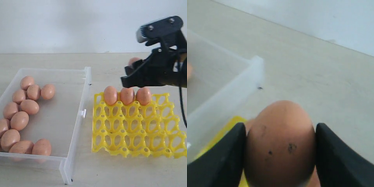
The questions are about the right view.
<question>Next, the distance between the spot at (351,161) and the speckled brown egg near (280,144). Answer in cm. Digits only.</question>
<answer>3.1</answer>
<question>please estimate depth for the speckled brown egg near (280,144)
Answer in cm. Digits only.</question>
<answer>9.1</answer>
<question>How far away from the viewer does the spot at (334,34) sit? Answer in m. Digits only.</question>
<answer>0.451</answer>
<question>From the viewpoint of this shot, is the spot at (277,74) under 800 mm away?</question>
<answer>Yep.</answer>
